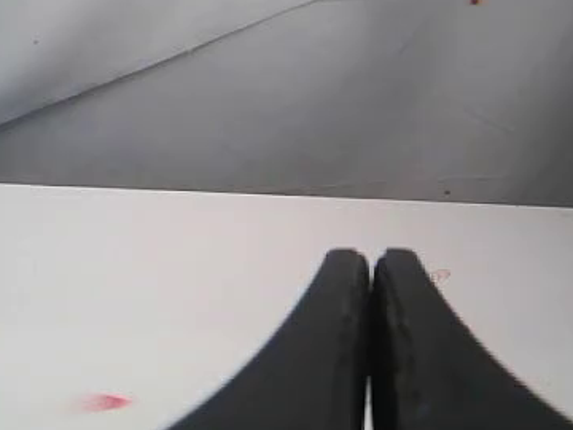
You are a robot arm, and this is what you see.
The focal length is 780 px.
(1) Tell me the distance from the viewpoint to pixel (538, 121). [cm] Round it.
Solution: roughly 71 cm
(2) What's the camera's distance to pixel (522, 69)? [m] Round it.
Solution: roughly 0.68 m
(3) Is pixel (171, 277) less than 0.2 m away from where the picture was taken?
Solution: no
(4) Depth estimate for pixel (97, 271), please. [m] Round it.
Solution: roughly 0.59 m
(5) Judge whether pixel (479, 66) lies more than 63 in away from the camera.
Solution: no
